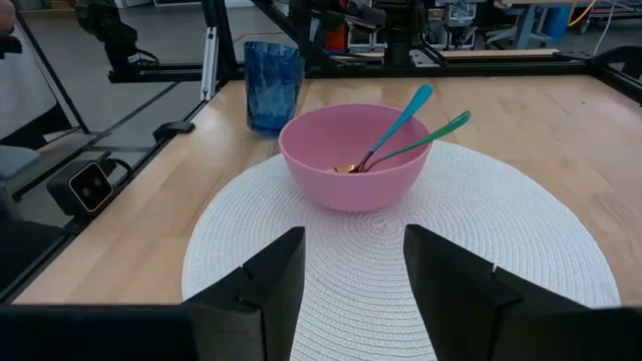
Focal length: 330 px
Suppose the green handle @ column 448, row 127 gets nudged to the left in the picture; would it end up more centred?
yes
For a grab at the centre of this view, which way would the grab be too far relative to the green handle @ column 448, row 127, right or left?
left
